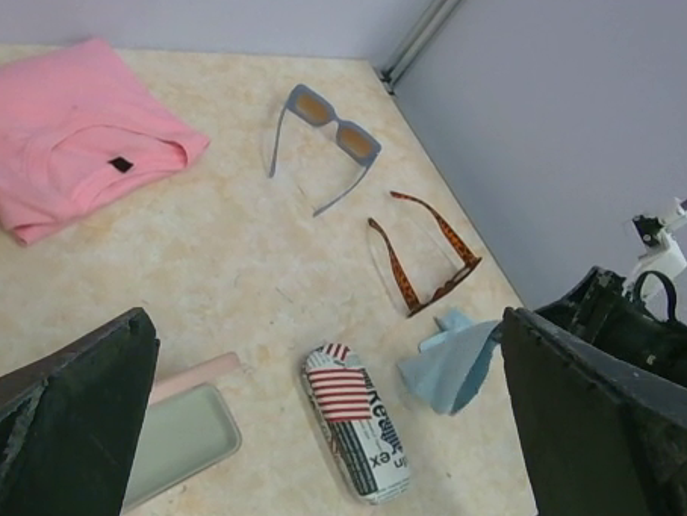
Give me the depth of the thin brown sunglasses near [454, 239]. A rough figure will do.

Around 0.81 m.

Next: depth of the point at [654, 109] minus depth of the open pink case near [174, 436]. A rough figure will do.

Around 0.25 m.

From the camera, how far is the grey-blue sunglasses near [354, 141]? A rough figure will do.

Around 0.82 m.

Where along the depth axis is the point at [528, 259], counting from the camera? A rough figure will do.

Around 0.93 m.

I want to know how far the light blue cloth near [447, 365] is from the camera. A rough figure will do.

Around 0.63 m.

Depth to the point at [512, 90], please. A rough figure will do.

Around 0.90 m.

